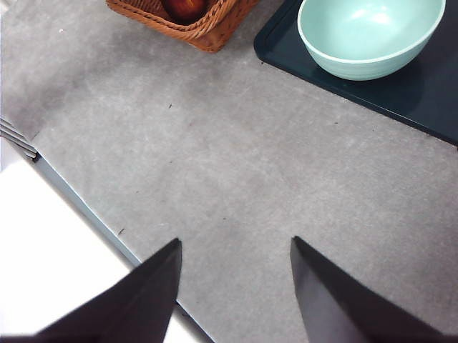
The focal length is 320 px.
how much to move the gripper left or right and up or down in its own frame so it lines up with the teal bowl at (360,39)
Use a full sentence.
The alignment correction needed for the teal bowl at (360,39) in the gripper frame is 0.131 m right and 0.077 m up.
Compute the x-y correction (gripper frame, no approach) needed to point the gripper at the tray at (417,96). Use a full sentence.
The alignment correction needed for the tray at (417,96) in the end effector's frame is 0.167 m right and 0.028 m up.
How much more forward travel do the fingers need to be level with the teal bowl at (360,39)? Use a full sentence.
Projected onto the approach axis, the distance from the fingertips to the teal bowl at (360,39) comes to 0.263 m.
